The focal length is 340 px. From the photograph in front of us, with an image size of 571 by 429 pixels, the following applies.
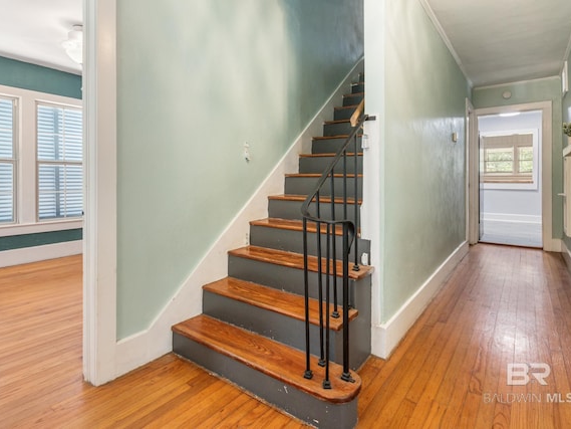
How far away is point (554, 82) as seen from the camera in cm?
493

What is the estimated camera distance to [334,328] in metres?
1.66

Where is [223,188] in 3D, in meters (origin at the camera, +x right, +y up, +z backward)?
(-0.45, 0.19, -2.42)

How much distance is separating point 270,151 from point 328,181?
60cm

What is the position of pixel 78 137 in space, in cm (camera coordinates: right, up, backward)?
(-308, 115, -504)

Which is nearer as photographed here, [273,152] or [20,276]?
[273,152]

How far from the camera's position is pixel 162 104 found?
1977 mm

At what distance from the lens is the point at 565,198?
4.32 meters

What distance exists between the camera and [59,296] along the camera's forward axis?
10.2 ft

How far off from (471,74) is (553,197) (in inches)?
85.6

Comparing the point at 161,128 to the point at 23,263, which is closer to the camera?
the point at 161,128

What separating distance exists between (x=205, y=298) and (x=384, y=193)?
1.35 m

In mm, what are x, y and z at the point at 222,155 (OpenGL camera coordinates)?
(-450, 422, -2403)

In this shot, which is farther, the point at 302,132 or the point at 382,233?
the point at 302,132

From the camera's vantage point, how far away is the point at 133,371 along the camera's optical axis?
1.86 metres

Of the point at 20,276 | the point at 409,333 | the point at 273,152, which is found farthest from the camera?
the point at 20,276

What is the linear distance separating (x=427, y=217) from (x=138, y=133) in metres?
2.42

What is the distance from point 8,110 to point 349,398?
5193mm

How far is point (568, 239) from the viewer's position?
14.1ft

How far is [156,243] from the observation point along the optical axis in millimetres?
1991

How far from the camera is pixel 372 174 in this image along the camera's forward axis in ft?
6.72

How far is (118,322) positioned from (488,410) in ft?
6.14

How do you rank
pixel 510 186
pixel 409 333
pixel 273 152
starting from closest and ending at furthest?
pixel 409 333, pixel 273 152, pixel 510 186
